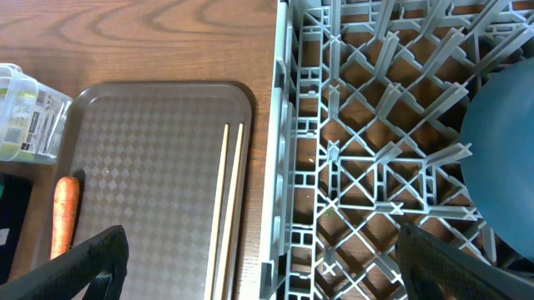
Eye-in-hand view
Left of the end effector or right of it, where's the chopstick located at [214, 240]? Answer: Left.
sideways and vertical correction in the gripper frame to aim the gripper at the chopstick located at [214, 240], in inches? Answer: 2.5 inches left, 6.9 inches down.
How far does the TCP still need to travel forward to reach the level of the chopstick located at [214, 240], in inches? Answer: 7.5 inches.
